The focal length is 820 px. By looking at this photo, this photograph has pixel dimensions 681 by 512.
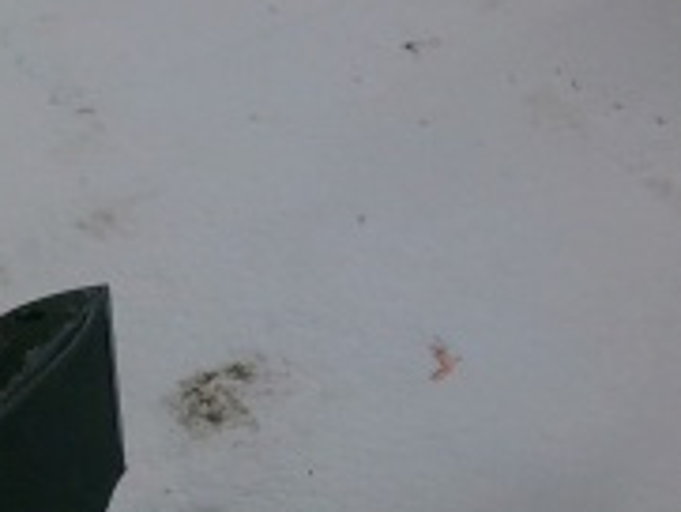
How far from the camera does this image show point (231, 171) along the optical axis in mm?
259

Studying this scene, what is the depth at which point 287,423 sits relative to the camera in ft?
0.624

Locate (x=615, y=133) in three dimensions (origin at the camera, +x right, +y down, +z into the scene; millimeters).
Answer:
(89, -40, 269)

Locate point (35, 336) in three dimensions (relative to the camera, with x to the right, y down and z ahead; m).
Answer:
(-0.033, 0.009, 0.087)

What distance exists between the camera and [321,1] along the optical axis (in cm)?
33.7

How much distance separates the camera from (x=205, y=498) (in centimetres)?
17.6

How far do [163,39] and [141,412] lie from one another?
17.5 centimetres

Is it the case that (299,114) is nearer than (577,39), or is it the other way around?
(299,114)

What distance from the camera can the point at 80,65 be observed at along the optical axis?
1.006 feet

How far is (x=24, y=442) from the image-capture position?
0.248ft

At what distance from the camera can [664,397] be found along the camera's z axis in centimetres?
19.3

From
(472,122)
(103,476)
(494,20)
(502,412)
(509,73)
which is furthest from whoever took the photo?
(494,20)

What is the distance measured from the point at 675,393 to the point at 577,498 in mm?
40

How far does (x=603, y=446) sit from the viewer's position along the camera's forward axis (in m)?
0.184

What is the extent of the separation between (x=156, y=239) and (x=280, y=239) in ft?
0.118

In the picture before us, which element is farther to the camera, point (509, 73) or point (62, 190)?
point (509, 73)

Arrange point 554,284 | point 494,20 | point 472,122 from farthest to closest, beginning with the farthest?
point 494,20
point 472,122
point 554,284

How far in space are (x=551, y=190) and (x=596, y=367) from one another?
0.068 metres

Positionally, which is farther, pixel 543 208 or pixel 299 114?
pixel 299 114

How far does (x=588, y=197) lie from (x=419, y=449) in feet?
0.341

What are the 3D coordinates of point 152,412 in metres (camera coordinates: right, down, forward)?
(-0.045, 0.037, 0.193)

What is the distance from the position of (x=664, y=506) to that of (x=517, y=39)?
19.5cm

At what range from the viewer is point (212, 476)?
0.180 m
